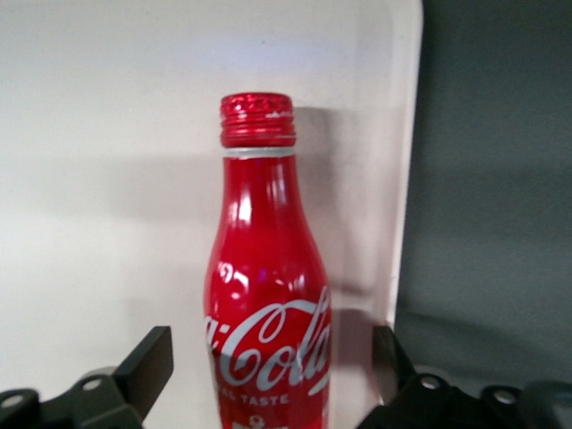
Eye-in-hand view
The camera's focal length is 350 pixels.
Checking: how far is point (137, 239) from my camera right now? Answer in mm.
199mm

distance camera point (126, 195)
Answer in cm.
19.5cm

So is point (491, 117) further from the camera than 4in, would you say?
yep

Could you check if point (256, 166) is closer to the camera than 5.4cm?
nope

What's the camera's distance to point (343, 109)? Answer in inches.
6.3in

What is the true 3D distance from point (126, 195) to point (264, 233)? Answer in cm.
10.7cm

